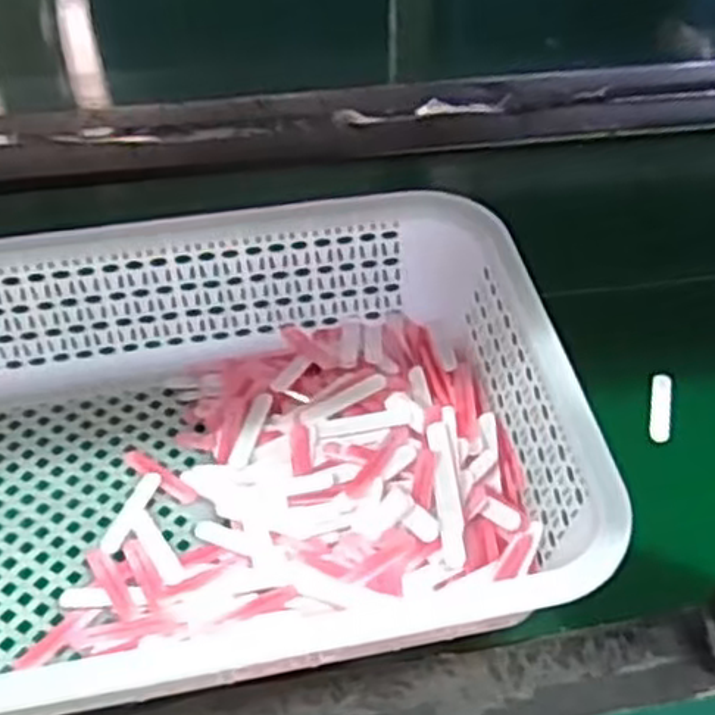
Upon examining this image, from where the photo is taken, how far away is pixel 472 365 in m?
0.533

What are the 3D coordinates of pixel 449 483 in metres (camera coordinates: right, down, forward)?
(0.047, 0.064, 0.476)

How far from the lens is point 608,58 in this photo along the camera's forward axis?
1.340 meters

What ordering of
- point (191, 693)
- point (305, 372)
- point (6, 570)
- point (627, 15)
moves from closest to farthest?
point (191, 693)
point (6, 570)
point (305, 372)
point (627, 15)

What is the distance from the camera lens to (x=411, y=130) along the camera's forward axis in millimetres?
751

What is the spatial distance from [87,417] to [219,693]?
19.5 centimetres

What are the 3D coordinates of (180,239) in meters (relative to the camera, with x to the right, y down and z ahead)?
(-0.096, -0.062, 0.542)

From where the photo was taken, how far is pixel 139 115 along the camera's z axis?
770 millimetres

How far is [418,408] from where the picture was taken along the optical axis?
507 millimetres

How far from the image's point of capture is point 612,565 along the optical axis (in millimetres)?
383

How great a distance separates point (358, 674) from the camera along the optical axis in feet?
1.410

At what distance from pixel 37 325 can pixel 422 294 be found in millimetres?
216

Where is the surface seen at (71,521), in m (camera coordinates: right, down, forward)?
(-0.147, 0.086, 0.498)

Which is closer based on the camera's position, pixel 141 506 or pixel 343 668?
pixel 343 668

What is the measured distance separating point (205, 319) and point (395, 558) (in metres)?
0.190

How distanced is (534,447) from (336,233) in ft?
0.570

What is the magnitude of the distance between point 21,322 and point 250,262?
13.0 cm

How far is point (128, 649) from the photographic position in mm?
438

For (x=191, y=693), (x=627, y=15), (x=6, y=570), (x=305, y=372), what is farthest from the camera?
(x=627, y=15)

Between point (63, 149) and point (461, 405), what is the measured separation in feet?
1.265

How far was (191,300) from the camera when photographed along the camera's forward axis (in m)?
0.554

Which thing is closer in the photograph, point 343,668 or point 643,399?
point 343,668
